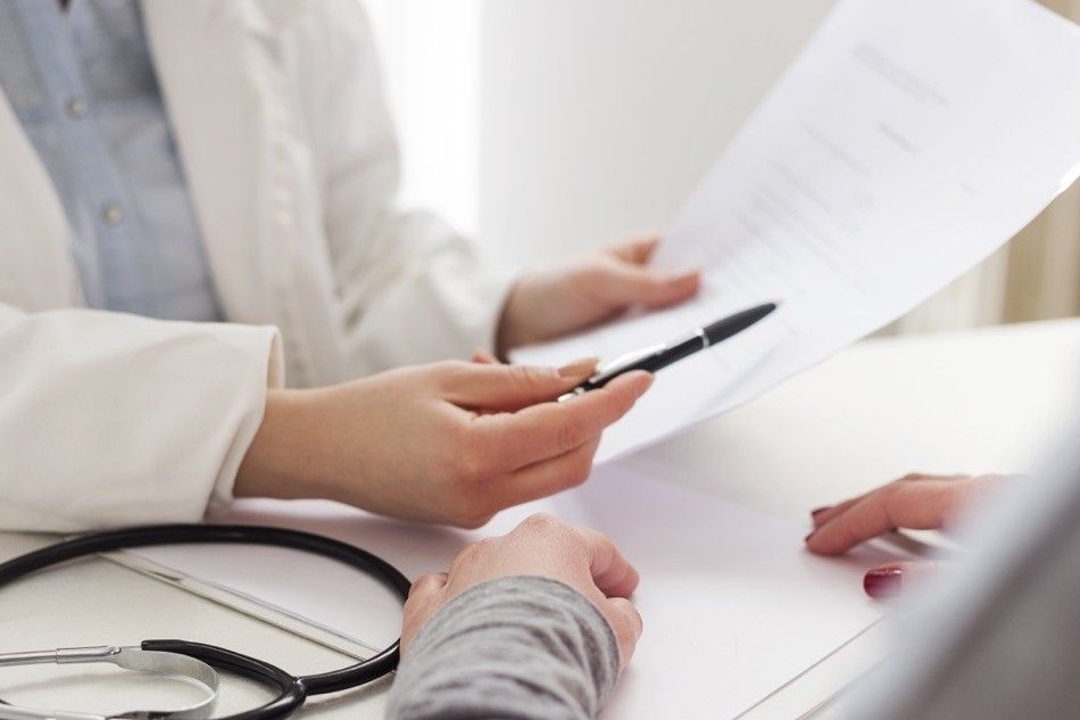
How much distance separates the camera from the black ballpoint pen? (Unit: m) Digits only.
0.823
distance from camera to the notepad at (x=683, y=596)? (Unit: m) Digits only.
0.747
